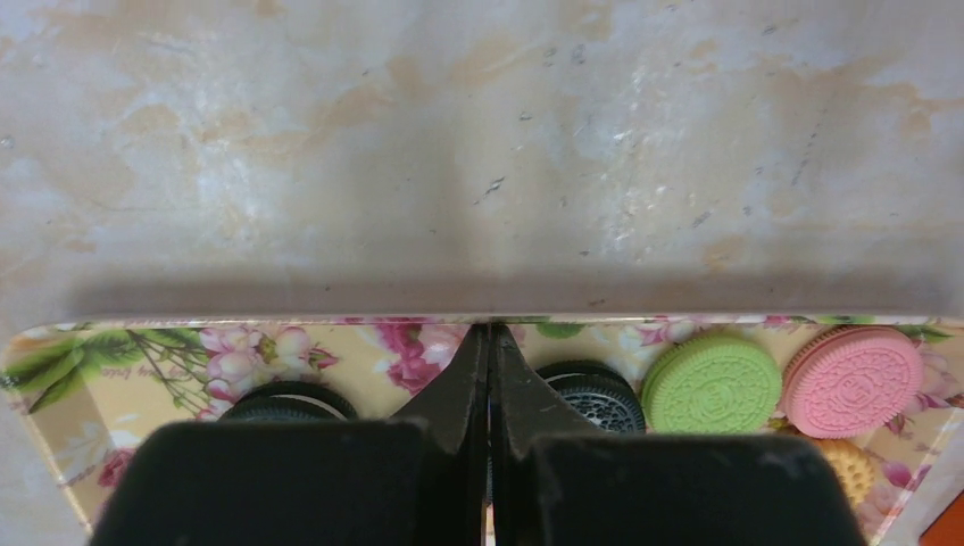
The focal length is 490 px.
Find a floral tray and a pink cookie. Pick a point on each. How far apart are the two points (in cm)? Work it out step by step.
Floral tray: pixel (105, 378), depth ≈ 15.5 cm
Pink cookie: pixel (855, 372), depth ≈ 16.0 cm
Offset across the image ≈ 24.3 cm
Depth offset = 16.0 - 15.5 = 0.5 cm
Straight-line distance = √(offset across the image² + depth offset²) = √(24.3² + 0.5²) = 24.3 cm
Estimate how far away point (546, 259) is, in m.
0.144
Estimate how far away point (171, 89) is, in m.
0.116
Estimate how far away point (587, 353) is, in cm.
15.9
